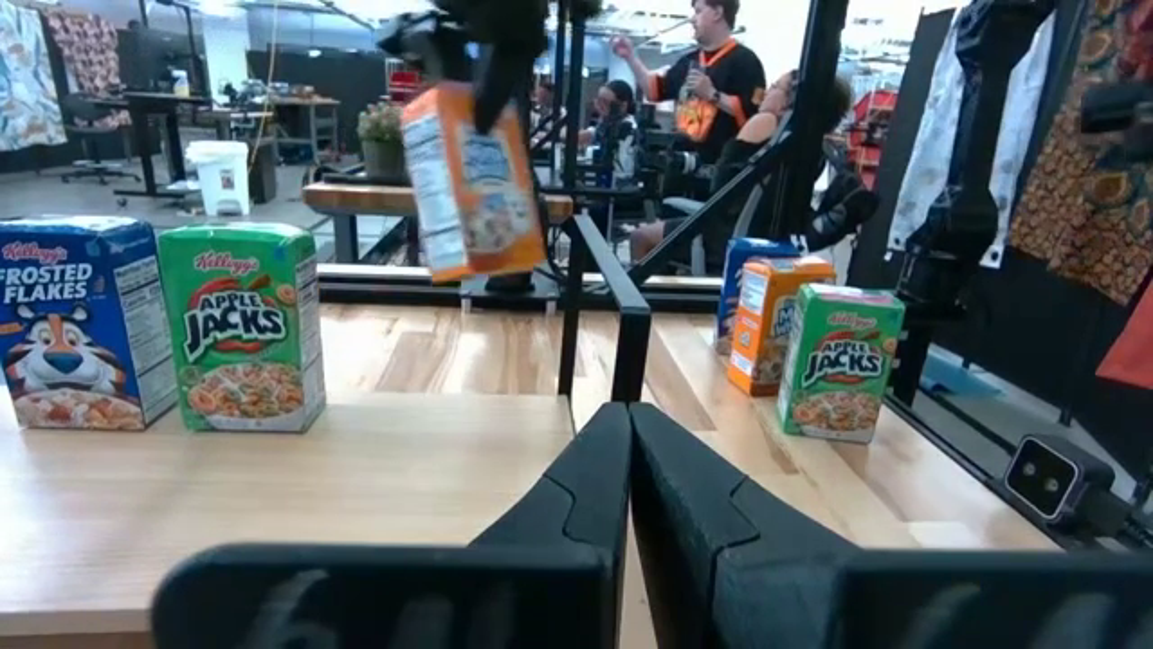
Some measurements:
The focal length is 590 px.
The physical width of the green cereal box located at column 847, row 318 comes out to 80 mm.
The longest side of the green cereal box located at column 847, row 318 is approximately 125 mm.
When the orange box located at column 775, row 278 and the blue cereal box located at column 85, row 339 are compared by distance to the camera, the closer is the blue cereal box.
